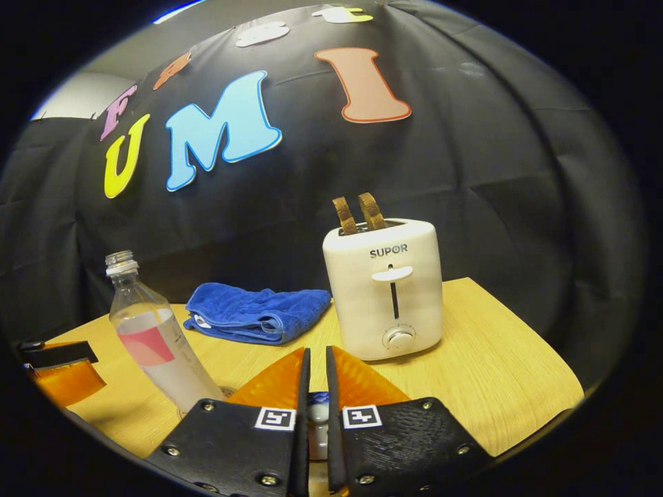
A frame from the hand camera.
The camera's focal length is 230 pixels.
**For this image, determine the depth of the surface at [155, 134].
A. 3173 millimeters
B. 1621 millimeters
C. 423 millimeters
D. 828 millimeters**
C

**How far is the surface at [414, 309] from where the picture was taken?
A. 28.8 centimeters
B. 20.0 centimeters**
B

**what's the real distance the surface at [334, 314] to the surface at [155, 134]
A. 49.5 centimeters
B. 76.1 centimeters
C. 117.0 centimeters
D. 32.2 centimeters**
B

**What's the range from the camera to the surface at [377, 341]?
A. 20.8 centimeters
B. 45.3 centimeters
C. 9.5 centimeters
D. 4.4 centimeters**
A

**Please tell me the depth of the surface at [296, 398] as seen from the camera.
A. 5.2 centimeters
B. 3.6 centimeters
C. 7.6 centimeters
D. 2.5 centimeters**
C

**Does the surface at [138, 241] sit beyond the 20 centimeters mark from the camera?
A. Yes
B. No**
A

